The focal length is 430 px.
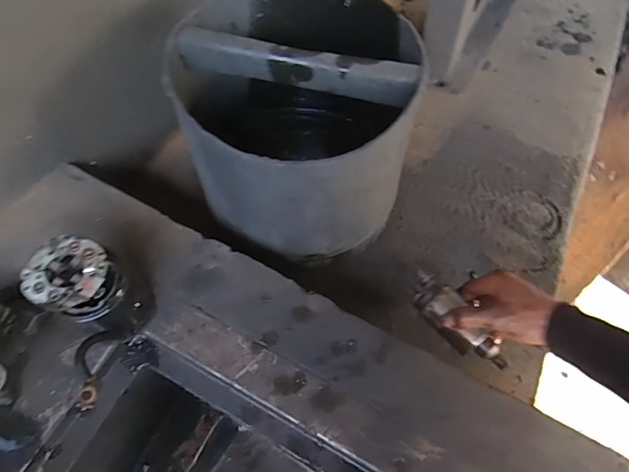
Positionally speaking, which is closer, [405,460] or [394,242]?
[405,460]

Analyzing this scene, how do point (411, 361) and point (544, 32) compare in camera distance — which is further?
point (544, 32)

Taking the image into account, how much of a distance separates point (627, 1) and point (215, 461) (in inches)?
48.40

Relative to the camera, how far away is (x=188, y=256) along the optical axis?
0.523m

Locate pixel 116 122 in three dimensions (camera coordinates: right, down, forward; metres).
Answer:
(-0.297, -0.171, 0.625)

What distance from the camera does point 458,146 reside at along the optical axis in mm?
786

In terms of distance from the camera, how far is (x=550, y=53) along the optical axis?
35.78 inches

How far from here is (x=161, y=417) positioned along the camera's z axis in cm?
63.7

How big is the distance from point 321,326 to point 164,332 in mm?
176

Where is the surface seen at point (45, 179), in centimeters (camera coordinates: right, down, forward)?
(-35.9, -7.6, 55.7)

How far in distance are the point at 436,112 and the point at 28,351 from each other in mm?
742

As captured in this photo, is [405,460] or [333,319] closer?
[405,460]

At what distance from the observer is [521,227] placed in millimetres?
701

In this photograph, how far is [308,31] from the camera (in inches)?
23.26

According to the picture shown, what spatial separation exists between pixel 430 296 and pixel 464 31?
0.539 m

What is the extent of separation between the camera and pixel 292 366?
469 millimetres

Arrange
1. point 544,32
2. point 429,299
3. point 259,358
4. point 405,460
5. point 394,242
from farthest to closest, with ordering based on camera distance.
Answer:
point 544,32 → point 394,242 → point 429,299 → point 259,358 → point 405,460

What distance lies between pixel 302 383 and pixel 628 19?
3.571 ft

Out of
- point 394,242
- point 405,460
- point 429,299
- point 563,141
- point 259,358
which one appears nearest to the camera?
point 405,460

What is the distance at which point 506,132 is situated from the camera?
805 mm

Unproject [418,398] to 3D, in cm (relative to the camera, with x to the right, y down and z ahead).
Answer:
(10.4, 16.5, 45.3)

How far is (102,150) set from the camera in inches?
24.82

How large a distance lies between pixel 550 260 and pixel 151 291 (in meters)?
0.572
